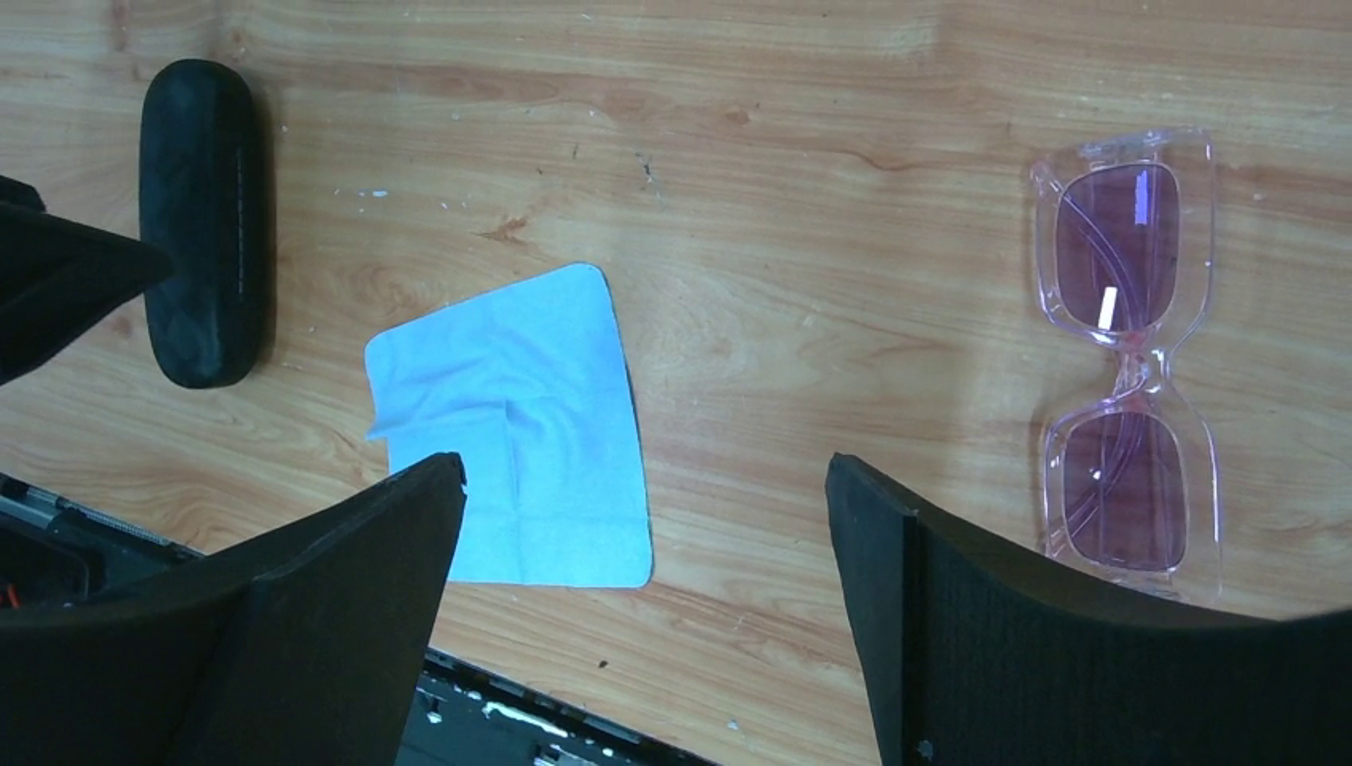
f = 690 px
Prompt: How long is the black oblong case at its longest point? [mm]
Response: Roughly 160 mm

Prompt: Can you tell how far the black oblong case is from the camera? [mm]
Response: Roughly 329 mm

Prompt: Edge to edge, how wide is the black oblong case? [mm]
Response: Roughly 64 mm

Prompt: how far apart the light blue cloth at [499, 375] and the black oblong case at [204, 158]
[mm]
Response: Roughly 183 mm

